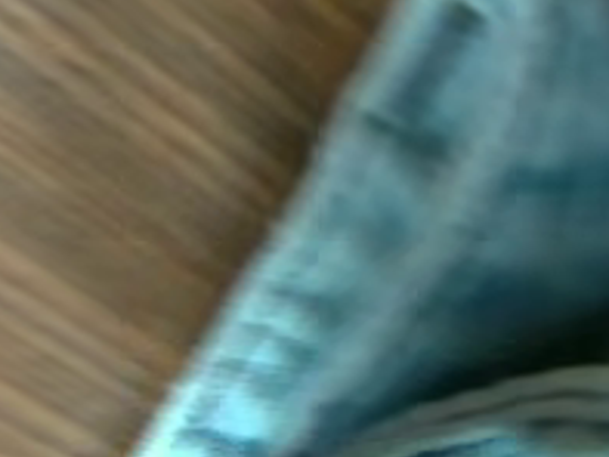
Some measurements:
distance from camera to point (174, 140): 0.086 m
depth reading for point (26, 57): 0.081 m
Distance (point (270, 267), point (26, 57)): 0.028 m
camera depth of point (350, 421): 0.097 m
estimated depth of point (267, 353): 0.095 m
